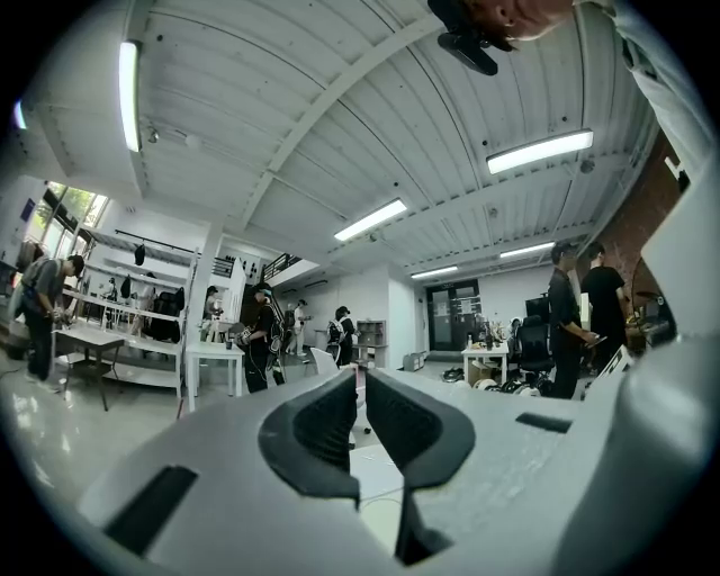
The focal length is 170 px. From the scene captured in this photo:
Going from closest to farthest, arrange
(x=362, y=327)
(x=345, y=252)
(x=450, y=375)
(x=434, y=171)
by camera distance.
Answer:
(x=434, y=171), (x=450, y=375), (x=345, y=252), (x=362, y=327)

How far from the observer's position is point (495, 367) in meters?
2.37

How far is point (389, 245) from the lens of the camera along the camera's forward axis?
12.451ft

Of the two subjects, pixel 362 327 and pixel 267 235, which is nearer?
pixel 267 235

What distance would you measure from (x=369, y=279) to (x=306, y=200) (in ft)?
9.19

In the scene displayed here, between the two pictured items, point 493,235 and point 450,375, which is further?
point 493,235

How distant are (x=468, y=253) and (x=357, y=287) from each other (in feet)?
10.32

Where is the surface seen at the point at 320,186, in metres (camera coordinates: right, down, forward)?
(-0.568, -1.391, 2.123)

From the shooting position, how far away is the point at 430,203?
92.97 inches

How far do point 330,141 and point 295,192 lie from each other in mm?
983

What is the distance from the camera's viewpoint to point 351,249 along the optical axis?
3.63 m

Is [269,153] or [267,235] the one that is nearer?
[269,153]

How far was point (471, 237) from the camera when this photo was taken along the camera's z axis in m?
3.26

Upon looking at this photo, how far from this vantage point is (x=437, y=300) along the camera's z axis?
5620 mm

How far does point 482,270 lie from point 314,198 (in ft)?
17.45

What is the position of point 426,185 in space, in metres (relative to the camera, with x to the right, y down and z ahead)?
(0.906, -1.398, 2.055)

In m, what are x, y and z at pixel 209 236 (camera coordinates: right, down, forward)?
(-2.613, -0.858, 2.304)

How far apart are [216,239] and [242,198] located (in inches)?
35.54

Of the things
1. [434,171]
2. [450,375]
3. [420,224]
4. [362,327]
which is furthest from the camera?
[362,327]

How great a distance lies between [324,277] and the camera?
5.54 meters

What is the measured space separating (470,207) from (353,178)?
68.92 inches

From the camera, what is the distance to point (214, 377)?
6.949 feet

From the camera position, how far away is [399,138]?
144.5 cm
